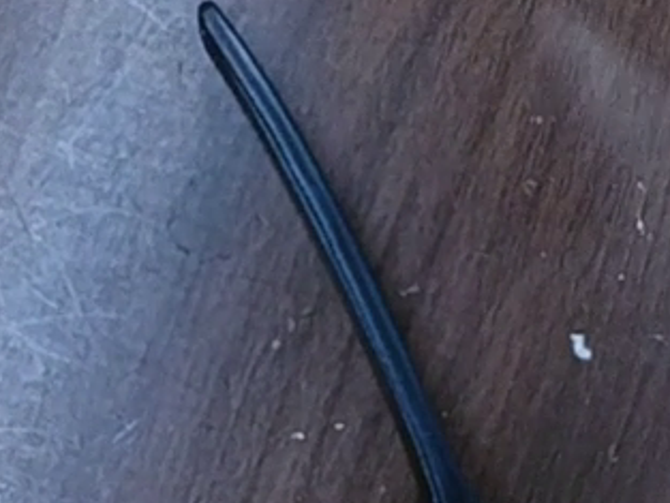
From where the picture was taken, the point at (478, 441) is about 0.111 m away.
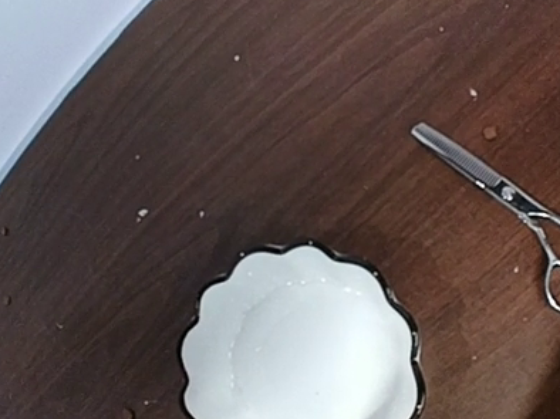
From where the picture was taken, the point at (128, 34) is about 0.424 m away.
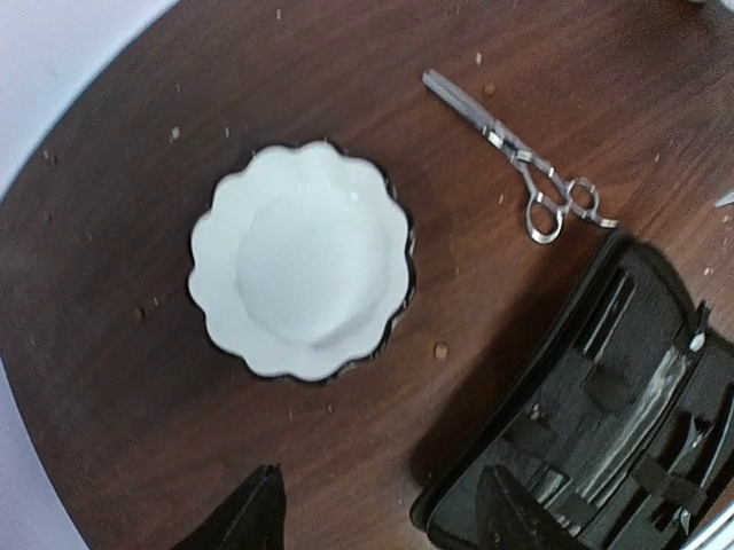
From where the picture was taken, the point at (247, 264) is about 0.252 m away.
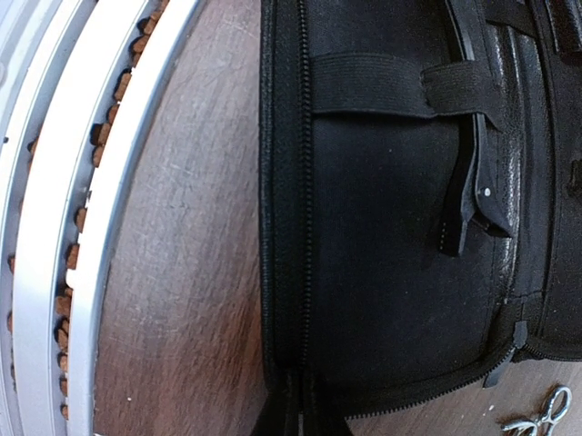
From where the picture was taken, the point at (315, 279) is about 0.093 m away.
